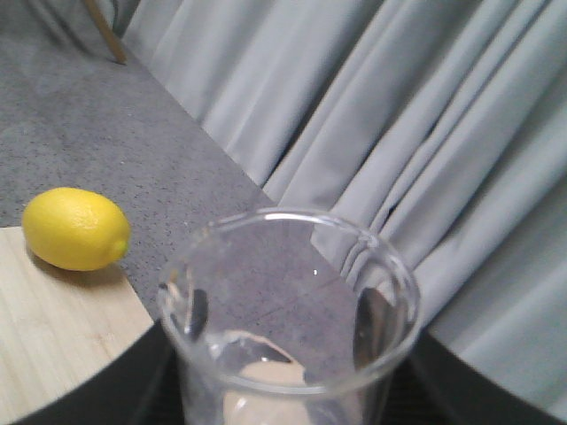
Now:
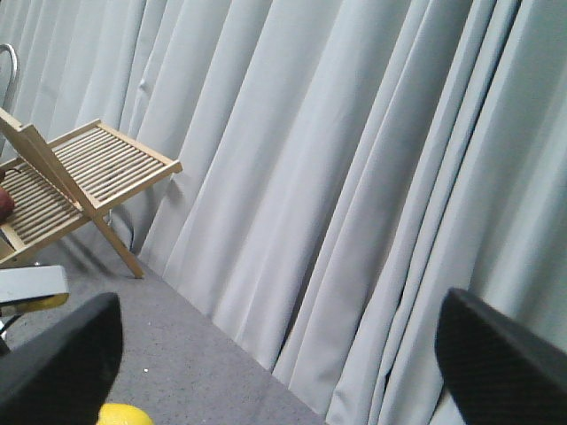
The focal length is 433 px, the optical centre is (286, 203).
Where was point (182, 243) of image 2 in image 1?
[173, 30]
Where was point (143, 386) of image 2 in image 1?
[118, 177]
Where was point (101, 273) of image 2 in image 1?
[76, 48]
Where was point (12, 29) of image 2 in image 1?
out of view
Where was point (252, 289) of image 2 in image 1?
[252, 98]
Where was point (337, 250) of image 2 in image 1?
[365, 60]
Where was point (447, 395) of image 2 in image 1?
[452, 239]
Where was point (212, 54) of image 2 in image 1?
out of view
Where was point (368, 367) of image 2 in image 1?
[371, 199]
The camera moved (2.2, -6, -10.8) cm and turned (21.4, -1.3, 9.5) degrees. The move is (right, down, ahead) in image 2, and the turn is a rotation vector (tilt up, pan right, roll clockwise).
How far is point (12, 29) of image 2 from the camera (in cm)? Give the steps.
Match in image 1: out of view, so can't triangulate
Estimated depth ≈ 181.8 cm
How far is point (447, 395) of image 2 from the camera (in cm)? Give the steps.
Match in image 1: (452, 239)
Lens distortion: small
With the camera's turn undone = (452, 239) rotated by (-21.4, 1.3, -9.5) degrees = (499, 382)
Parallax in x = 499 - 447 = 52 px
Pixels from centre = 499 - 286 = 213 px
Depth = (focal length · move right - pixels from centre · move ahead) / parallax = (433 · 2.2 - 213 · (-10.8)) / 52 = (952.6 - (-2300.4)) / 52 = 3253 / 52 = 62.6 cm
